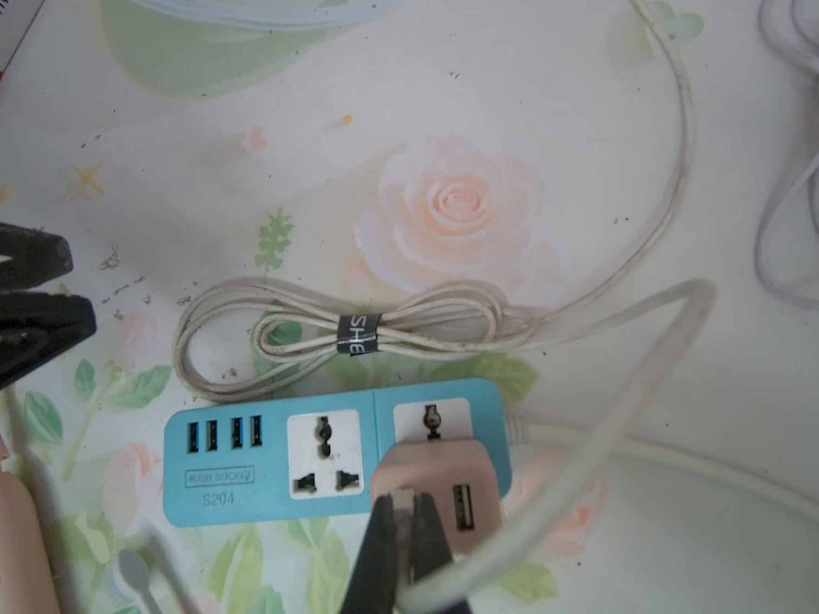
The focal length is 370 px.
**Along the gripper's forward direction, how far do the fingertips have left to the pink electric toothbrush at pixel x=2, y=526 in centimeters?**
6

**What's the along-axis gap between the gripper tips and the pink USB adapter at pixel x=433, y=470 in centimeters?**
2

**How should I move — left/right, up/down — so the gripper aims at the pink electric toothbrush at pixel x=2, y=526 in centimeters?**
left by 21 / down by 9

